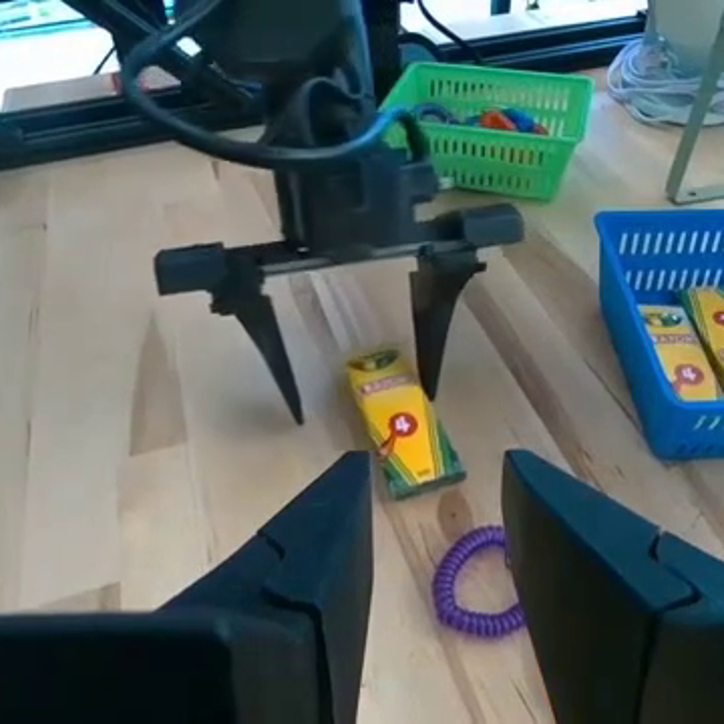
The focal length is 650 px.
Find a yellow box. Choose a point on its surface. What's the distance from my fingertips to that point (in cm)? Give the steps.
Where the fingertips would meet: pixel (450, 471), depth ≈ 10.9 cm
Yellow box: pixel (407, 433), depth ≈ 32.2 cm
Ahead = object depth − fingertip depth = 32.2 − 10.9 = 21.3 cm
Right of the fingertips ≈ -0.1 cm
Down from the fingertips ≈ 1.7 cm
Straight-line distance = √(ahead² + right² + down²) = √(21.3² + (-0.1)² + 1.7²) = 21.4 cm
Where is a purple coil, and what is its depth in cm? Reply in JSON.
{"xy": [483, 624], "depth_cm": 26.6}
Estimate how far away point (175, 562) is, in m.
0.30
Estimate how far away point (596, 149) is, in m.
0.56
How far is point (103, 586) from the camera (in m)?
0.29
